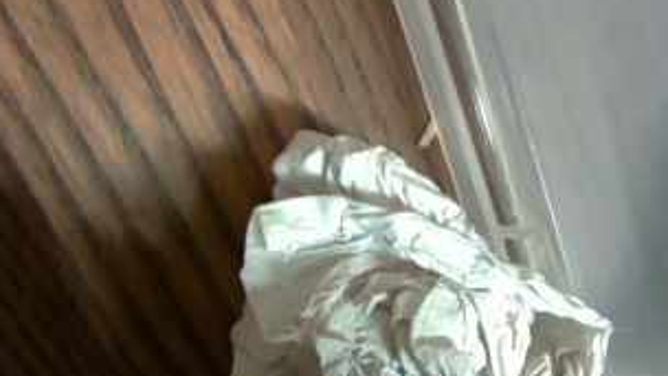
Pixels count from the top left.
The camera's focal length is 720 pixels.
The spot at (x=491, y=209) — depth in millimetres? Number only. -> 132
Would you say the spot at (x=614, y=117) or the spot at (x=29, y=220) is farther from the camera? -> spot at (x=614, y=117)
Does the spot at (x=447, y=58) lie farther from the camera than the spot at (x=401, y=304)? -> yes
